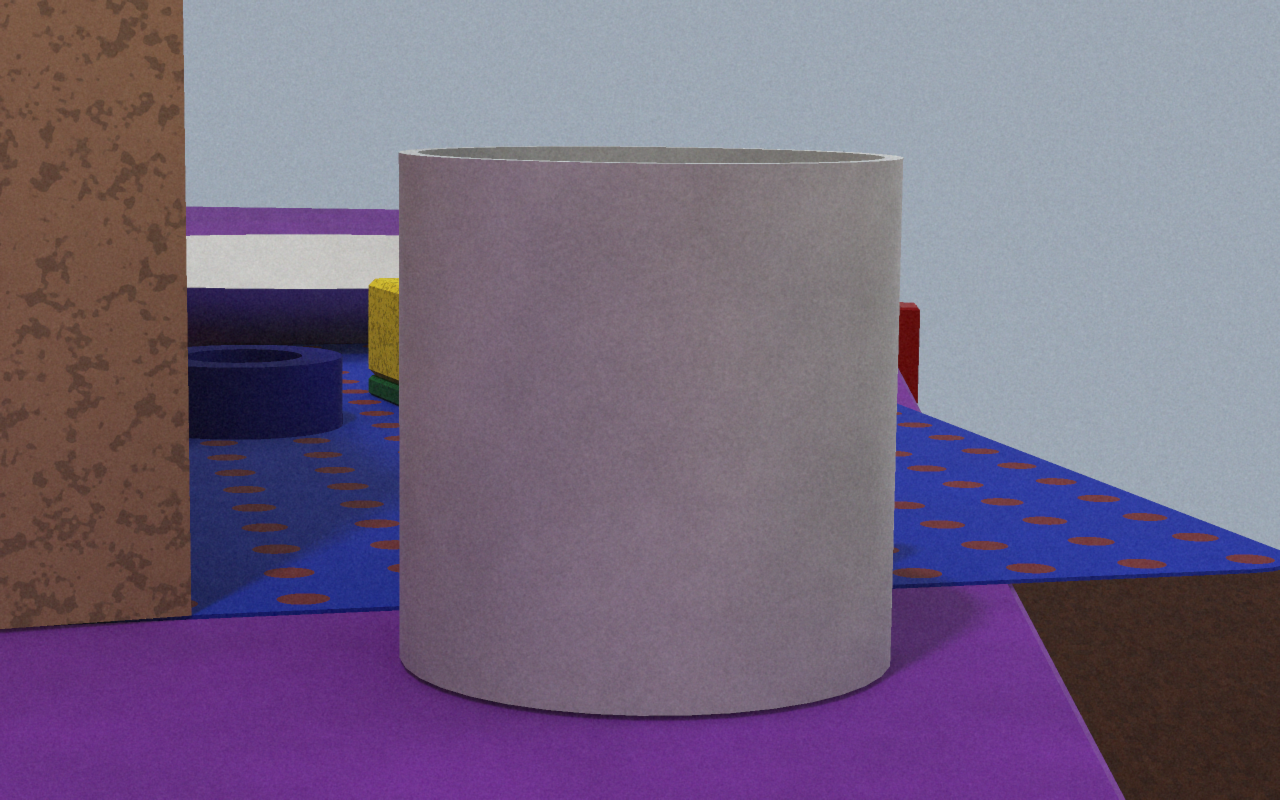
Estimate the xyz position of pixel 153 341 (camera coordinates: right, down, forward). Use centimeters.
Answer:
(-8.5, -1.0, 42.4)

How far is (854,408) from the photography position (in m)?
0.378

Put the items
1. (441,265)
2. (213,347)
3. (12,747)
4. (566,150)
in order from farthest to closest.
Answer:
(213,347)
(566,150)
(441,265)
(12,747)

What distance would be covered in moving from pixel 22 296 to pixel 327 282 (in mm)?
614

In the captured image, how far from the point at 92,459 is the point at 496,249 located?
9.8cm

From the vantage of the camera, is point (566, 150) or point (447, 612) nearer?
point (447, 612)

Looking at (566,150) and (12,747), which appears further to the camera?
(566,150)

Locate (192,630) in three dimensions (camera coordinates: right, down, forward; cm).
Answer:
(-7.8, 4.0, 42.4)

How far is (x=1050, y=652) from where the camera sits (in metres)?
4.369

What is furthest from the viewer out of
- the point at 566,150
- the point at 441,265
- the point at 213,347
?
the point at 213,347

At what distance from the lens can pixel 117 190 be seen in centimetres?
41.8

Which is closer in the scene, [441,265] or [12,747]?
[12,747]

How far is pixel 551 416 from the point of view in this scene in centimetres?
36.5

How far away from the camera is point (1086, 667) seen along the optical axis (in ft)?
13.980

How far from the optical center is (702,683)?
0.369m

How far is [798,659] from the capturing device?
1.230ft

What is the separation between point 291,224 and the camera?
1531 mm

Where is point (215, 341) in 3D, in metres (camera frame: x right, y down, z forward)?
(-0.151, -0.021, 0.864)

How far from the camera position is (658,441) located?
0.363 meters

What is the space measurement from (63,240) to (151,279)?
16mm

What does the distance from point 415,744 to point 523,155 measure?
120mm

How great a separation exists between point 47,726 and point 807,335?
12.8 cm
